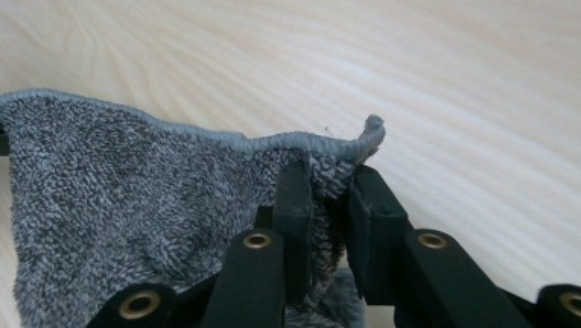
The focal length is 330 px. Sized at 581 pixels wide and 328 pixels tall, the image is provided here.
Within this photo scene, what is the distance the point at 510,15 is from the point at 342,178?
19.1 centimetres

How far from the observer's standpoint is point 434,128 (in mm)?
184

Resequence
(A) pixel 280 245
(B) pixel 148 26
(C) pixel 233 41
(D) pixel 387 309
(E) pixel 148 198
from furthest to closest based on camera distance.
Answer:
(B) pixel 148 26, (C) pixel 233 41, (E) pixel 148 198, (D) pixel 387 309, (A) pixel 280 245

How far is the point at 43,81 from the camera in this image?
0.26m

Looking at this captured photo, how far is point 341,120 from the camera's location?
0.20 metres

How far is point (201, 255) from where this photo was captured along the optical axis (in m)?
0.15

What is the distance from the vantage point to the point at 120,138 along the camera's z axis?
6.94 inches

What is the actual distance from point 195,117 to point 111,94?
0.07 metres

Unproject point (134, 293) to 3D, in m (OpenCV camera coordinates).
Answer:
(-0.029, 0.024, 0.061)

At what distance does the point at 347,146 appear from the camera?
101 millimetres

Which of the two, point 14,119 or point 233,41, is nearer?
point 14,119

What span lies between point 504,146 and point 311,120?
0.11m

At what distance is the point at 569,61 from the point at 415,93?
0.09 m

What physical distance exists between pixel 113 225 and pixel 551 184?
21.8 centimetres

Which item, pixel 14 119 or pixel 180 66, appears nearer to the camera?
pixel 14 119

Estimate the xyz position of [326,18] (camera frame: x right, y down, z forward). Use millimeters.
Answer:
(25, -102, 231)

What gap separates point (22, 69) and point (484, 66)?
0.34 meters

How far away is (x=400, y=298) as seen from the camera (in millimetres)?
73

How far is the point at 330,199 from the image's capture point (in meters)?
0.10

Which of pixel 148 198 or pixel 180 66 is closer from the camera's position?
pixel 148 198

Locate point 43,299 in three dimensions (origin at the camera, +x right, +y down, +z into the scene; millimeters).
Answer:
(-94, 52, 126)

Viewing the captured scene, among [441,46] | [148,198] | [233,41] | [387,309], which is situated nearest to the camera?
[387,309]

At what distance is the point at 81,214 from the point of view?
0.512ft
